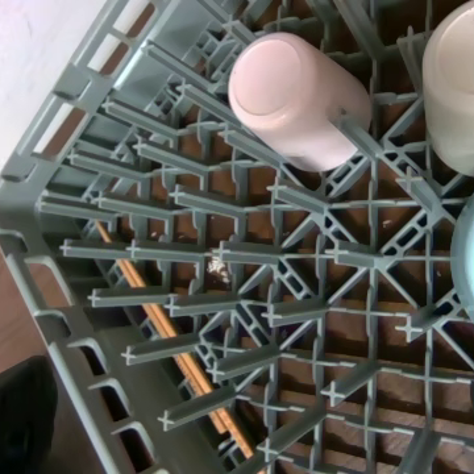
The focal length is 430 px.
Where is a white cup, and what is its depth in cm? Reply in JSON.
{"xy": [292, 87], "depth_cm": 23.5}
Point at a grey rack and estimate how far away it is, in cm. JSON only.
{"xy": [362, 282], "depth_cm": 30.3}
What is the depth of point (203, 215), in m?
0.374
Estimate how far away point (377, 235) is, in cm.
29.9
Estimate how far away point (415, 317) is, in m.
0.266
